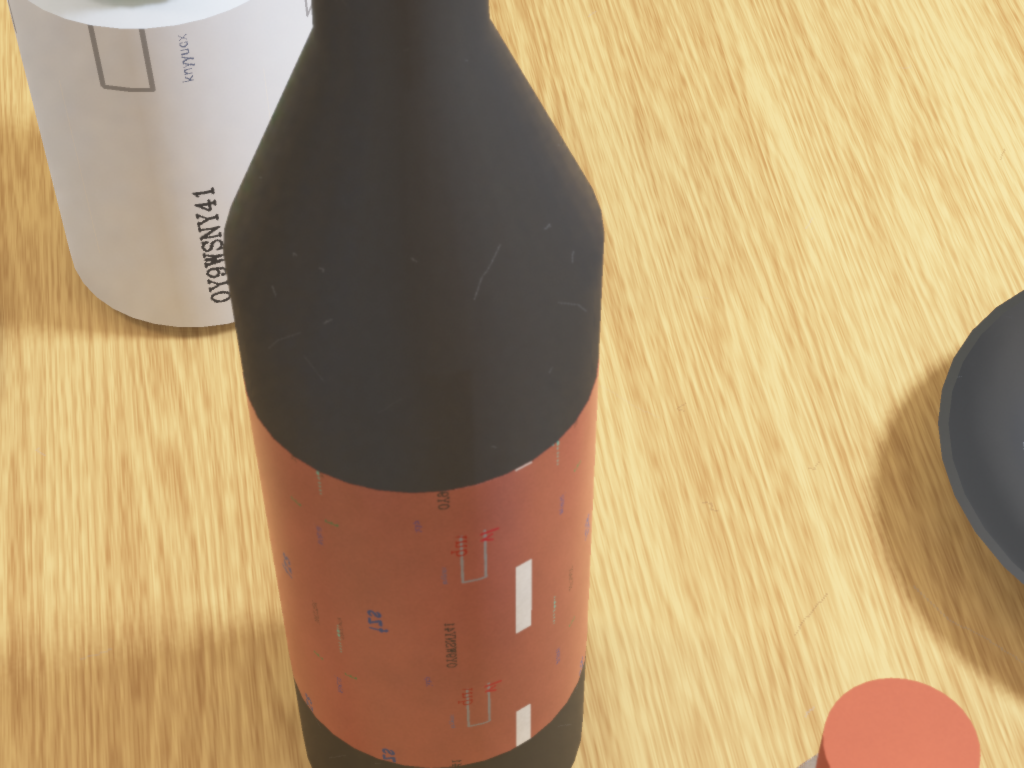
(1) How far do you reckon the point at (3, 323) is from the point at (272, 595)? [cm]
Solution: 14.1 centimetres.
(2) If I'm looking through this camera, how far away is the point at (353, 559)? [cm]
Solution: 41.7 centimetres.
(3) I'd like the distance from the camera to the point at (3, 323). [cm]
Solution: 62.8 centimetres.
(4) Tell me the distance between the camera and the point at (151, 741). [cm]
Solution: 52.9 centimetres.
